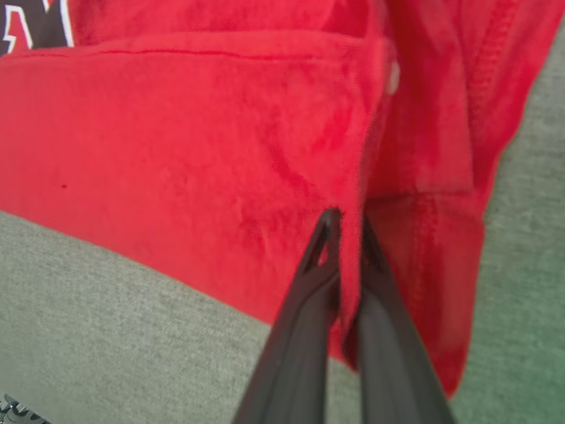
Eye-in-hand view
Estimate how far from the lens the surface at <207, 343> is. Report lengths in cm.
Approx. 13.0 cm

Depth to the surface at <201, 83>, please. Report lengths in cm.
Approx. 11.4 cm

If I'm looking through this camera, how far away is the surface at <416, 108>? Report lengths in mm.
Approx. 86 mm

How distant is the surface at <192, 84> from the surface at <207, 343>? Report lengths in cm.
Approx. 8.8 cm

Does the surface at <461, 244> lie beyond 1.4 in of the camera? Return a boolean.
True

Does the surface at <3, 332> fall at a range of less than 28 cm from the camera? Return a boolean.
True

